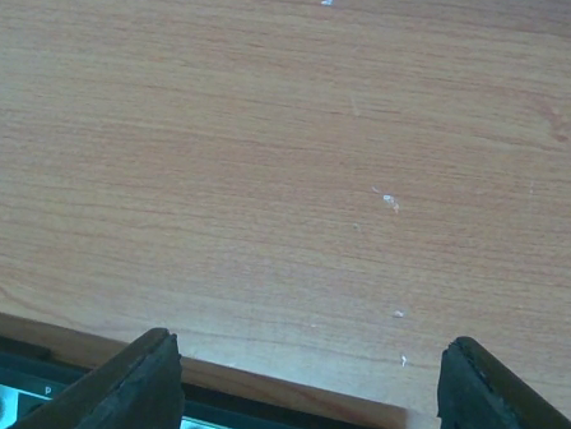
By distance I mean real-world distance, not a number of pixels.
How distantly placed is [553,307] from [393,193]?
75 mm

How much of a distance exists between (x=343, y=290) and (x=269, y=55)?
0.102 metres

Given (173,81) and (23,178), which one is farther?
(23,178)

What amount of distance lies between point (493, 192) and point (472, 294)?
0.041 m

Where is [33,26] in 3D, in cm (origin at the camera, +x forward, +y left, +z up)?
(23.3, 11.8, 8.8)

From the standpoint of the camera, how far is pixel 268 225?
0.702 ft

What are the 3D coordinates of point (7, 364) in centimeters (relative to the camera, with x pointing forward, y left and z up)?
(23.8, 12.8, -6.9)

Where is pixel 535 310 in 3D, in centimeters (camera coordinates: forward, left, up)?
(19.0, -9.7, -3.7)

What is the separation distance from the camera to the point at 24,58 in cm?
23.6

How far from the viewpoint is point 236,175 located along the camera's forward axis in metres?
0.215

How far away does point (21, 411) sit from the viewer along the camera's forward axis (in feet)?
0.783

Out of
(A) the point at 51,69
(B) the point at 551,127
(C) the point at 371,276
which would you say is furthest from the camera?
(A) the point at 51,69

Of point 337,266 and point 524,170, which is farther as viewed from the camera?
point 337,266

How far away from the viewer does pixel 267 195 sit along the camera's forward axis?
213 mm

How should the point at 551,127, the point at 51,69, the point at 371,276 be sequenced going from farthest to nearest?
1. the point at 51,69
2. the point at 371,276
3. the point at 551,127

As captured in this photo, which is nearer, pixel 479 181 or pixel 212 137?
pixel 479 181

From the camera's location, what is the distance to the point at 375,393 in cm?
21.0

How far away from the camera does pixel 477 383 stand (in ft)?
0.243

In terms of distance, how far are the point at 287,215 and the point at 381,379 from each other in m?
0.079

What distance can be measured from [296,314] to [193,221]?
61 millimetres

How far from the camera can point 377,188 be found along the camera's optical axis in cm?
20.0

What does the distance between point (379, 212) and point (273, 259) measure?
0.162 ft

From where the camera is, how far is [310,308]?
0.700ft
